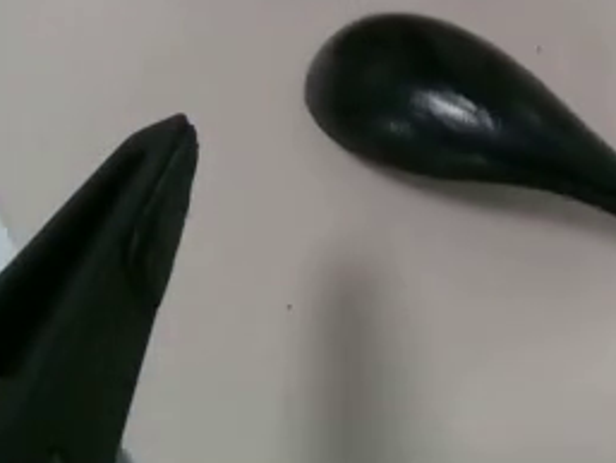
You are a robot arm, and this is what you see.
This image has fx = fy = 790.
[request] Now find how far the point at (588, 320) is from the counter at pixel (399, 447). Give it in mm. Roughly is fine. Tell me briefly.
[reply] 51mm or so.
[request] What is the depth value of the point at (168, 447), in mm? Roughly is fine. Tell me briefly.
[reply] Around 180mm.
[request] From this vantage point, how far off is the point at (178, 353), in mm? Roughly is fine. Tell me briefly.
[reply] The depth is 185mm.
[request] distance the point at (435, 411) and the point at (245, 159)
Give it in mm. Roughly is fine. Tell me briefly.
[reply] Best guess: 74mm.
[request] camera to the counter at pixel (399, 447) distance pls
Give it in mm. Roughly is fine. Tell me briefly.
[reply] The depth is 174mm.
[request] the point at (571, 157) further than 250mm from cam
[reply] No
[request] Estimate the distance between the camera and the point at (435, 411). Give it in mm. Roughly is fine. Tell me briefly.
[reply] About 174mm.
[request] Find the distance between the point at (178, 353) and the point at (516, 389). Give it in mm. Roughly is fine. Tell me briefly.
[reply] Around 76mm.
